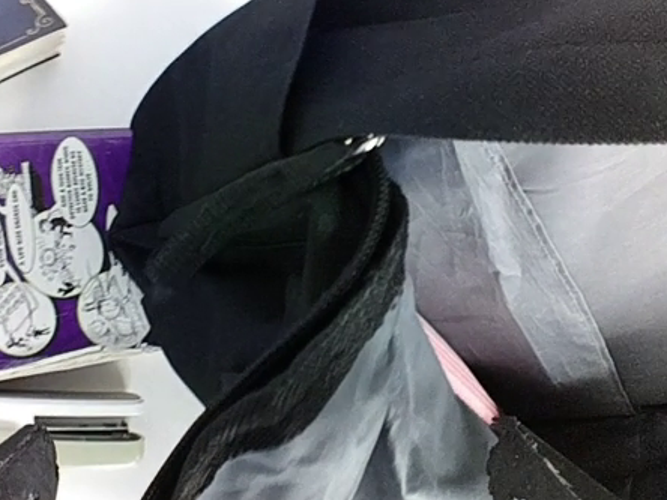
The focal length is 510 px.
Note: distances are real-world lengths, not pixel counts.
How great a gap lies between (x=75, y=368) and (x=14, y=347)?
43 mm

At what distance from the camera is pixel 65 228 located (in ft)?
0.795

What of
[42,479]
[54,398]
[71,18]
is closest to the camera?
[42,479]

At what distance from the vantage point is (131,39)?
29.8 cm

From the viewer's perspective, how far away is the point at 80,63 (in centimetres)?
27.6

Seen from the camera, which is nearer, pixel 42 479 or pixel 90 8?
pixel 42 479

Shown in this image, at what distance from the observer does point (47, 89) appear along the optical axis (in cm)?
26.2

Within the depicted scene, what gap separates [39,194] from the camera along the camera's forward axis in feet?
0.775

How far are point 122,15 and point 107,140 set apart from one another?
10.1 centimetres

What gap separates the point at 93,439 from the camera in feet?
0.774

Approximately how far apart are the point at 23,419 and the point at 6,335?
0.043 meters

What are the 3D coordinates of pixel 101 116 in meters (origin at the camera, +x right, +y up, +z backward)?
(-0.141, 0.080, -0.282)

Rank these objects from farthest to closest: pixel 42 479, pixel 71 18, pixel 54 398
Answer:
pixel 71 18 → pixel 54 398 → pixel 42 479

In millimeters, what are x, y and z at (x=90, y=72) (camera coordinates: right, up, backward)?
(-150, 109, -280)

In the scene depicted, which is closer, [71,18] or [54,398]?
[54,398]

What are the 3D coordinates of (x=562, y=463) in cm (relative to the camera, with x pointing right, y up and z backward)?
(4.2, -3.9, -8.3)

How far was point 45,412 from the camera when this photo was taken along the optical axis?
21.9 cm

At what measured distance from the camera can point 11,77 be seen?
24.9 cm

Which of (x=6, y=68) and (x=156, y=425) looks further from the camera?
(x=156, y=425)

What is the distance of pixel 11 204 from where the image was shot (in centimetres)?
22.6

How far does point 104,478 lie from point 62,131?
0.661 feet

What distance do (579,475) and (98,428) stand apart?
0.238 meters

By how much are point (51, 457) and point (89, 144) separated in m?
0.210
